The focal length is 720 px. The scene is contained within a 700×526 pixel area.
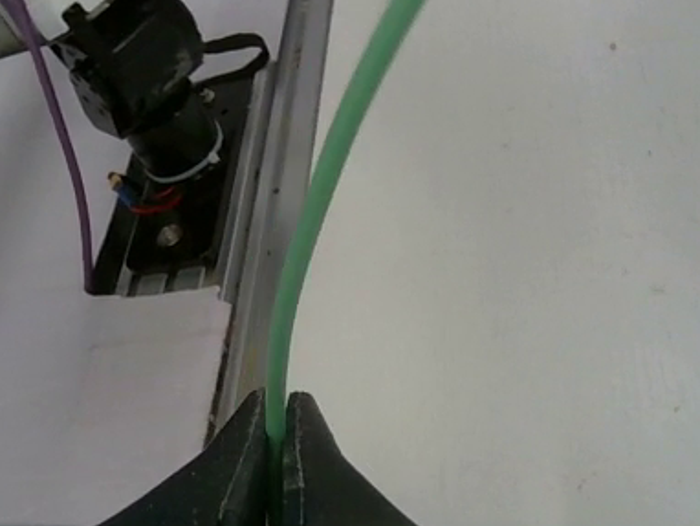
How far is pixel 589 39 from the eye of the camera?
1.669ft

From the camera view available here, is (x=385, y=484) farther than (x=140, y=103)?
No

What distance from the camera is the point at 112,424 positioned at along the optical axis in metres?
0.424

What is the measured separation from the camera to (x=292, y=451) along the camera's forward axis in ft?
0.345

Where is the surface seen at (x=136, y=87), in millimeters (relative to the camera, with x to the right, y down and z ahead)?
(-133, -109, 451)

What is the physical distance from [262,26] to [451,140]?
0.252 metres

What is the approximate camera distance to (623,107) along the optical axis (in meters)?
0.458

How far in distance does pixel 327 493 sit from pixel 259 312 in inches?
14.46

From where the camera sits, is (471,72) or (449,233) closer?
(449,233)

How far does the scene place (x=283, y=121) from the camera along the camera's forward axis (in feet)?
1.866

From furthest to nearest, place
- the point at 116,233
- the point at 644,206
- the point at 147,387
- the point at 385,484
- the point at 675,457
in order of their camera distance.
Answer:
the point at 116,233
the point at 147,387
the point at 644,206
the point at 385,484
the point at 675,457

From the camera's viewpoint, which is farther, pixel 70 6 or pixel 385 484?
pixel 70 6

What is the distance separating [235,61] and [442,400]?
1.235ft

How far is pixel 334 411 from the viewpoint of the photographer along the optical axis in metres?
0.384

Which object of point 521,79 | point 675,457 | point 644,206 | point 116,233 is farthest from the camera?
point 116,233

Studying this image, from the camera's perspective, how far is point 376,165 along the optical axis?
497 mm

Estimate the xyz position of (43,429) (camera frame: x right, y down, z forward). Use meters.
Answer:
(-0.196, 0.106, 0.439)

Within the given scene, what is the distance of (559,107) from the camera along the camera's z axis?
47.6 centimetres

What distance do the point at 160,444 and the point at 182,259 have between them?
0.140 metres

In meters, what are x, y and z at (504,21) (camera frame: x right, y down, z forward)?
(0.113, -0.176, 0.550)

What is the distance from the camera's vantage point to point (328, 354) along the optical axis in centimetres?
41.0

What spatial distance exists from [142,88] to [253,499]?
0.410 metres
